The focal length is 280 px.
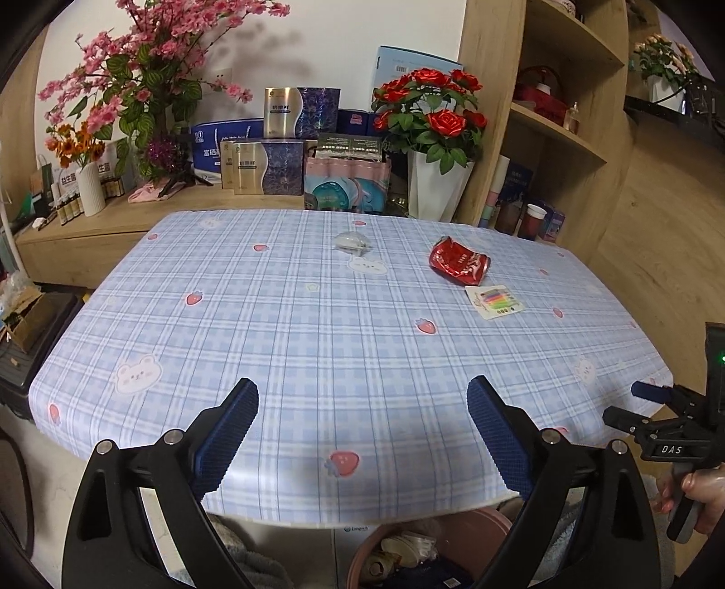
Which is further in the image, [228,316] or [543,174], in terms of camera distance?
[543,174]

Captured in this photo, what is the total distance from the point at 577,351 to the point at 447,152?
47.2cm

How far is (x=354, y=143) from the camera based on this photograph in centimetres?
68.6

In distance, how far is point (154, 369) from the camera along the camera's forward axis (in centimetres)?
24.5

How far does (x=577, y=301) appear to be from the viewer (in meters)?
0.479

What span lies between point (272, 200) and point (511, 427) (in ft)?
2.546

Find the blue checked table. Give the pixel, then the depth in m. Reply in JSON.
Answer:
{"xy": [316, 345], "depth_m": 0.313}

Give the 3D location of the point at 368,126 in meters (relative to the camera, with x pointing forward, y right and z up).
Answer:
(0.723, 0.023, 0.528)

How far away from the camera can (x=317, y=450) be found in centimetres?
21.9

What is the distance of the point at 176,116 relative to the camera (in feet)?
2.208

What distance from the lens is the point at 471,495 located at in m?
0.201

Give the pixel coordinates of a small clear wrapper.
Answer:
[350,240]

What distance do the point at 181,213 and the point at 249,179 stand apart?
0.243 meters

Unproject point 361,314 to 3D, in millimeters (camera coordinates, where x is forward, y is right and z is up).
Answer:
(365, 2, -17)

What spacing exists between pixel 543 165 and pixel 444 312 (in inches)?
35.97

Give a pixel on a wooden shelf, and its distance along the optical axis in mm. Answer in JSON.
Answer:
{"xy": [557, 127], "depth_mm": 473}

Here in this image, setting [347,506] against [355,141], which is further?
[355,141]

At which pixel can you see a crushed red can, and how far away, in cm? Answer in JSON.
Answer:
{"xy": [458, 262], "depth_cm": 43.9}

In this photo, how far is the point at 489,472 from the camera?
213mm

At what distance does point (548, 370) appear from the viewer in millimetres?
320

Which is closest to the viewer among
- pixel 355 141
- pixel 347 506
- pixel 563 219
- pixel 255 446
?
pixel 347 506

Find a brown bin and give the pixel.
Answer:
(457, 539)
